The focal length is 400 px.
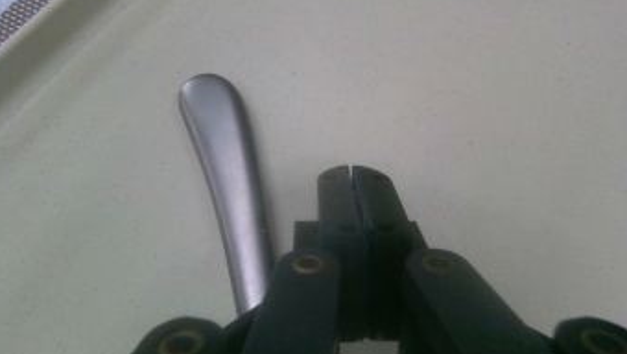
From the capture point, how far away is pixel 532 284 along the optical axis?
0.11 m

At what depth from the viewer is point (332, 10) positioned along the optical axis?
5.56 inches

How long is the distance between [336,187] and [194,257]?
4.8cm

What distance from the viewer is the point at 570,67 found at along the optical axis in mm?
140

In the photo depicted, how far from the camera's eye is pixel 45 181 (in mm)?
116

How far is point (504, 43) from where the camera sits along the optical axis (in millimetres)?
141

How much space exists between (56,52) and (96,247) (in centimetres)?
6.4

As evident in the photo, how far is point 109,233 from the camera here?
0.11 m

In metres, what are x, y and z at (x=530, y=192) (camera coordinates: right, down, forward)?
(0.067, 0.005, 0.124)

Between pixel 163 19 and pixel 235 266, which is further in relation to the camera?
pixel 163 19

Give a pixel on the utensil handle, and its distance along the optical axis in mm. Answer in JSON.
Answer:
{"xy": [225, 176], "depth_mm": 117}

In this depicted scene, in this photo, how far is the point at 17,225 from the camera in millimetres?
111

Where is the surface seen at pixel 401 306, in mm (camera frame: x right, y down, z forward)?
(17, 25, 77)

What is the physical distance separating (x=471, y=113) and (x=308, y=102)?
2.10 inches

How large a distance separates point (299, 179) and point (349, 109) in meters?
0.03

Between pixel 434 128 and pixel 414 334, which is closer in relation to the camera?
pixel 414 334

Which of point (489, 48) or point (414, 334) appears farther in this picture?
point (489, 48)

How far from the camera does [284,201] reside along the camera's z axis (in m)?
0.12
